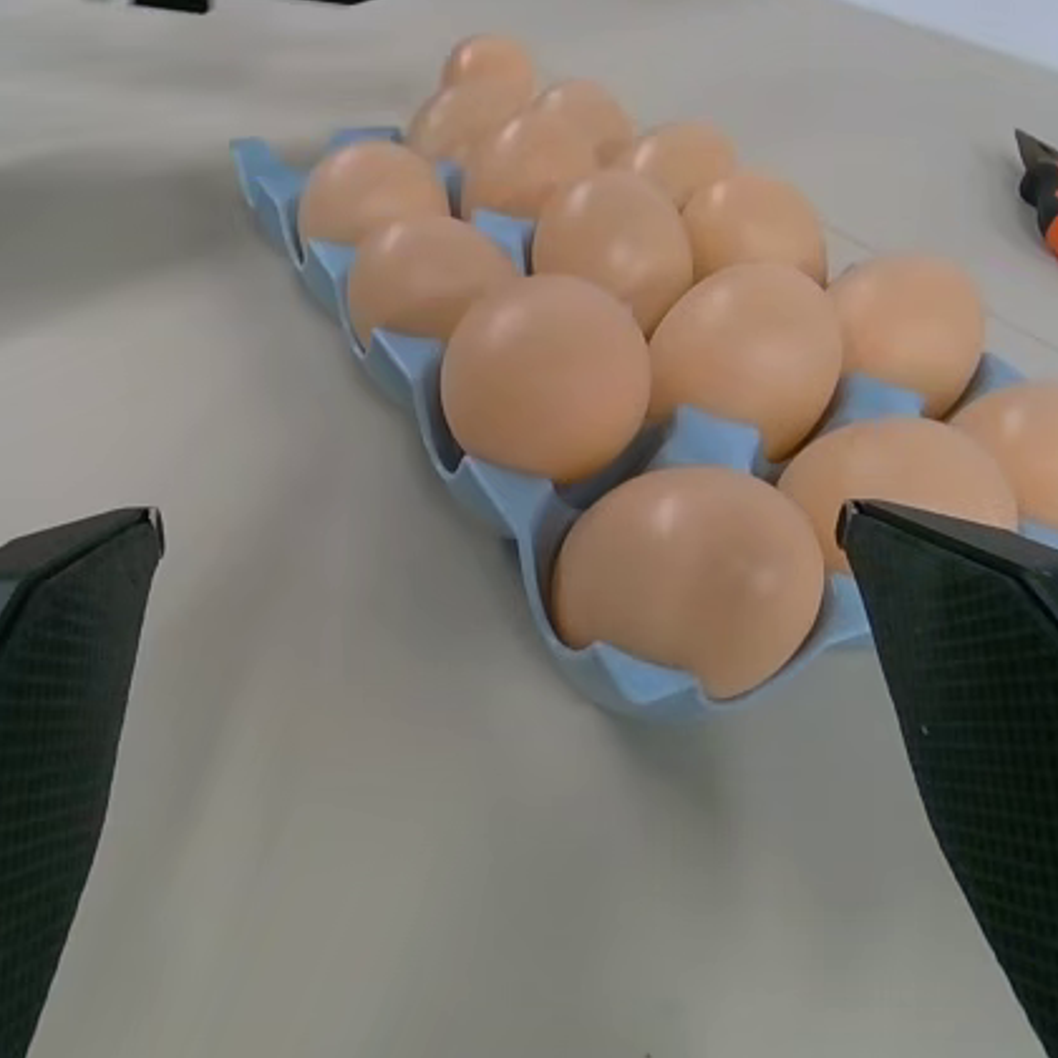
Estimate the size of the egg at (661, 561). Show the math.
True size ≈ 4.3 cm
Edges: (572, 529), (814, 616)
Size in pixels = √((814 − 572)² + (616 − 529)²) = 257 px
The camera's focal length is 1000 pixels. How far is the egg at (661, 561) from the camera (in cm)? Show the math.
Distance from the camera = focal length × true size / size in pixels = 1000 × 4.3 / 257 = 16.7 cm
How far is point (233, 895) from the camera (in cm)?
14.7
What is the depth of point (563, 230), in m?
0.255
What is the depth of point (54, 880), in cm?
7.4
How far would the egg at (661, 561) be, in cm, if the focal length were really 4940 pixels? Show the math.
Distance from the camera = focal length × true size / size in pixels = 4940 × 4.3 / 257 = 82.7 cm
